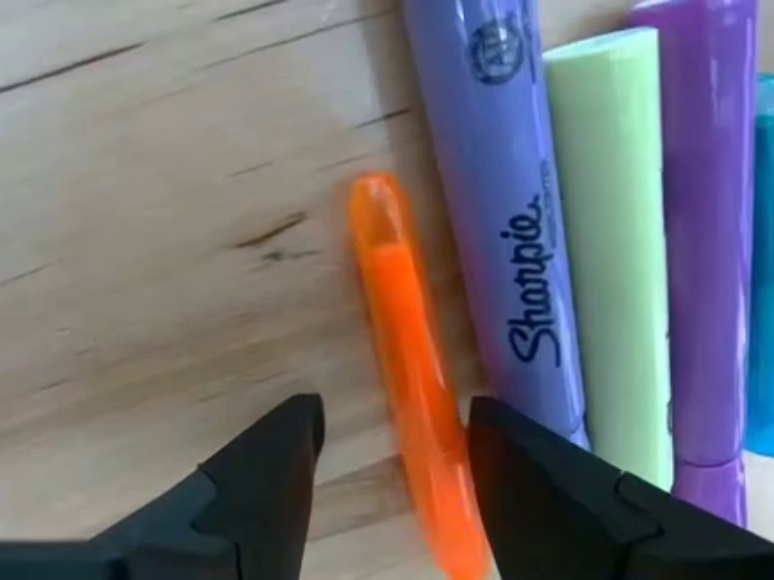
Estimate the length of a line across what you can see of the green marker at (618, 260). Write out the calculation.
Actual size ~ 1.5 cm
Edge pixels: (571, 263), (664, 258)
Apparent size = sqrt((664 - 571)**2 + (263 - 258)**2) = 93 px
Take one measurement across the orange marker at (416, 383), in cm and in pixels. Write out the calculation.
Actual size ~ 1.0 cm
Edge pixels: (388, 390), (445, 376)
Apparent size = sqrt((445 - 388)**2 + (390 - 376)**2) = 59 px
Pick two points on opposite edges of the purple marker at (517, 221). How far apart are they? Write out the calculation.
Actual size ~ 1.6 cm
Edge pixels: (454, 229), (559, 216)
Apparent size = sqrt((559 - 454)**2 + (229 - 216)**2) = 106 px
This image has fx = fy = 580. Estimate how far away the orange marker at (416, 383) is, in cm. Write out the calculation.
Depth = focal length * actual size / apparent size = 580 * 1.0 / 59 = 9.8 cm
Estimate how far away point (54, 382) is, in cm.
9.0
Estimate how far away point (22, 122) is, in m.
0.077
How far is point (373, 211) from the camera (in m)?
0.091
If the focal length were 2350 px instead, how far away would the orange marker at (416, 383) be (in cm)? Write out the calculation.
Depth = focal length * actual size / apparent size = 2350 * 1.0 / 59 = 39.8 cm
